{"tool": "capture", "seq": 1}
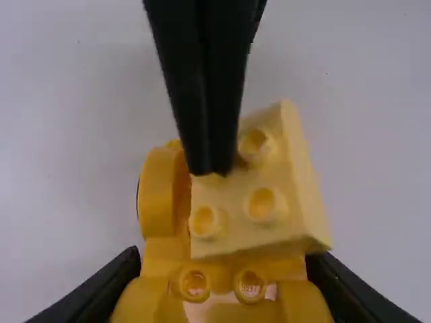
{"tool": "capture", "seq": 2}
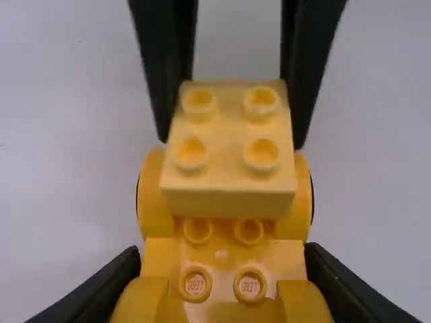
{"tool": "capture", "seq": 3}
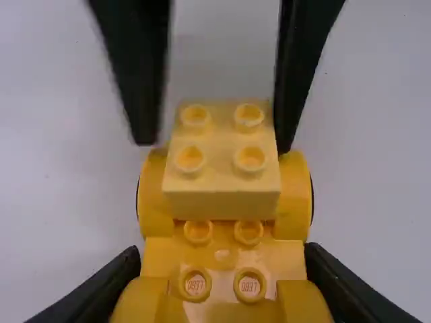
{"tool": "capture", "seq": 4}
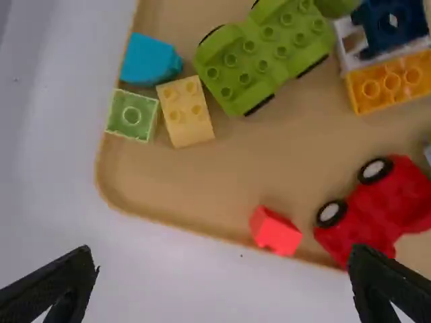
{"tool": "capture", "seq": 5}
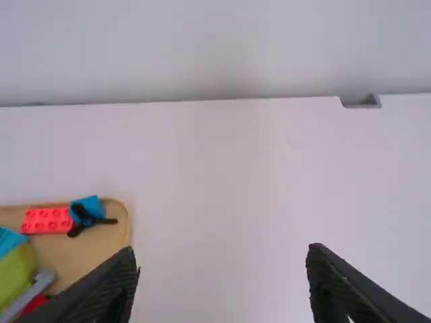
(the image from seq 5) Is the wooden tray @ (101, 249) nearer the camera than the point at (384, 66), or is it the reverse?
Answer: wooden tray @ (101, 249)
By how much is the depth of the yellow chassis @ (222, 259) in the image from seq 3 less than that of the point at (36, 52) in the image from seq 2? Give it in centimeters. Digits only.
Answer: 8.7
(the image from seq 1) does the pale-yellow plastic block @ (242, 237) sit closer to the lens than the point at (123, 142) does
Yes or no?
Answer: Yes
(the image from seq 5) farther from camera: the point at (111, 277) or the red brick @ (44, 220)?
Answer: red brick @ (44, 220)
